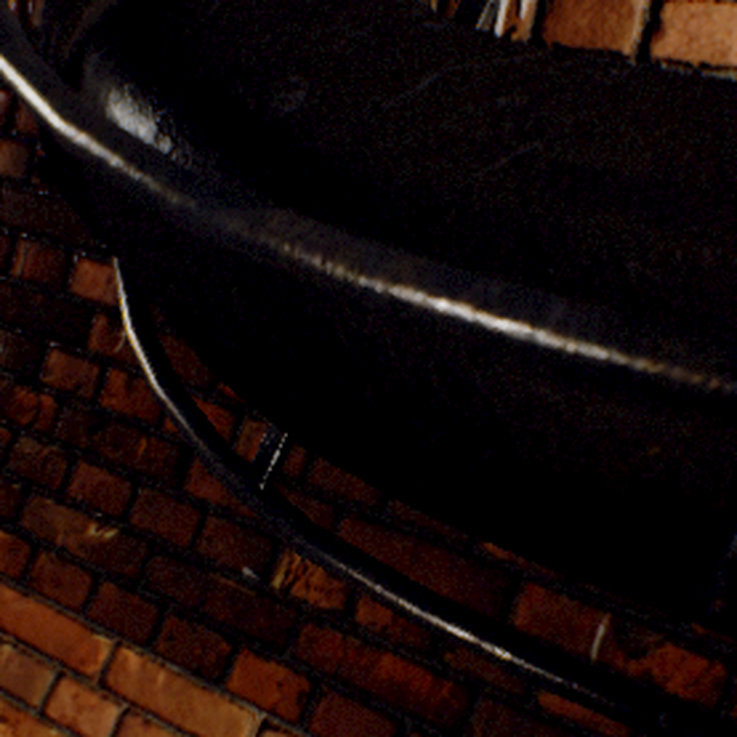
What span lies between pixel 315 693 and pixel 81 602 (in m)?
0.49

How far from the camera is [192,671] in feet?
4.56

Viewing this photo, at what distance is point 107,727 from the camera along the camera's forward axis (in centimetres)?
139

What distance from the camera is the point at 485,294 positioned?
54 centimetres

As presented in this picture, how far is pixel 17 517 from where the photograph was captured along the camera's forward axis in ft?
5.27

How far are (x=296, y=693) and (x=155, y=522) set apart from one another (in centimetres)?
41

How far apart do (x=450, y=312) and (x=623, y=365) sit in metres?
0.11

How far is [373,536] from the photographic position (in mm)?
1371

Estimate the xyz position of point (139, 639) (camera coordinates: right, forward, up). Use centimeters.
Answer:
(-41, 144, -49)

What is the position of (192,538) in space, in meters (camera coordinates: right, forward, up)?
(-0.32, 1.48, -0.31)

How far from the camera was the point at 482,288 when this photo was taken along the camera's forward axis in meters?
0.55

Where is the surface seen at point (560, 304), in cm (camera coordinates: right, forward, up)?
(11, 53, 3)

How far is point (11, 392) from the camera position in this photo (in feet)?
5.56

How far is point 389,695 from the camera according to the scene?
1285 mm

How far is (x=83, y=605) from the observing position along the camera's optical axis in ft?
4.91
